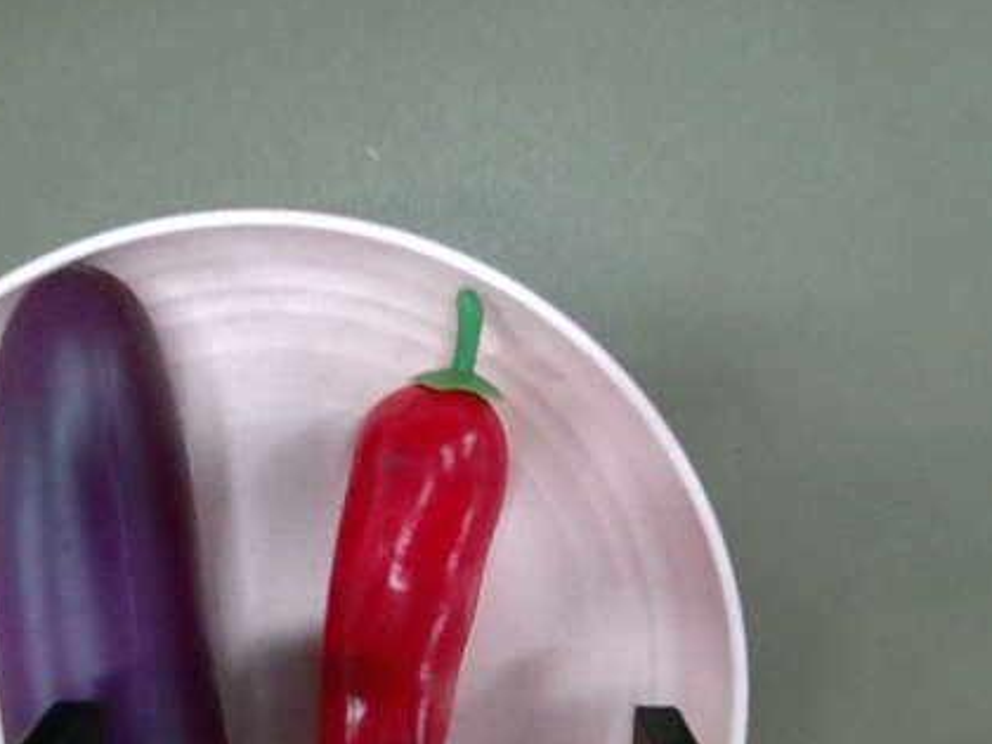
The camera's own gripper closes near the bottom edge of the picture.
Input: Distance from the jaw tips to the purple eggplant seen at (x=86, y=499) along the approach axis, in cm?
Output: approx. 0.6 cm
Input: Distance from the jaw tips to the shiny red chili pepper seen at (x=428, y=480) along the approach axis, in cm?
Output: approx. 2.0 cm
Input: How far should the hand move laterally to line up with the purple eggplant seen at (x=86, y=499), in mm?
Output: left: 52 mm
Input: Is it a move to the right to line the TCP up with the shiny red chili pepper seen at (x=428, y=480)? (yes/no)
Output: yes
